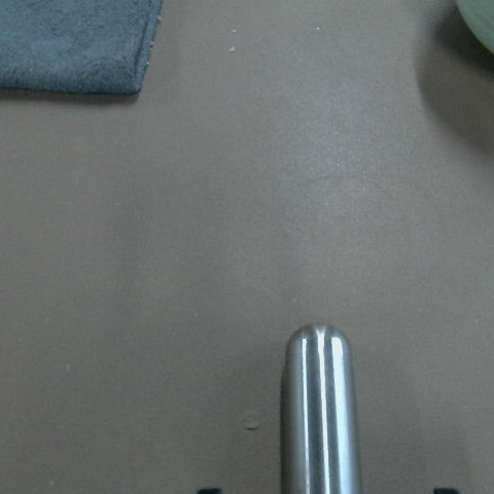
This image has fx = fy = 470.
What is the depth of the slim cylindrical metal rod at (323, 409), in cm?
14.2
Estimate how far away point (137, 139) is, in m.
0.222
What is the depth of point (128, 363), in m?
0.183
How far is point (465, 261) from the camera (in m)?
0.197
